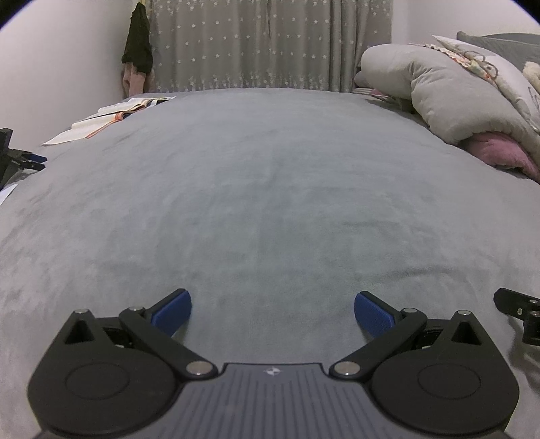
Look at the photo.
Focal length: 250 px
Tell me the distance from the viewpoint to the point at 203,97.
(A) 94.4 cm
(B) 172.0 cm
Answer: A
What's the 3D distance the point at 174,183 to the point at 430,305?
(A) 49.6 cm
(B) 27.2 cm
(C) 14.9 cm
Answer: B
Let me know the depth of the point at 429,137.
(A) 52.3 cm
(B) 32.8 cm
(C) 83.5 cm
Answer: A
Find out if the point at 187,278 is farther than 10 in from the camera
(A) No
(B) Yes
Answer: A
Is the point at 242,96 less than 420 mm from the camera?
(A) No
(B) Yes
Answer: A
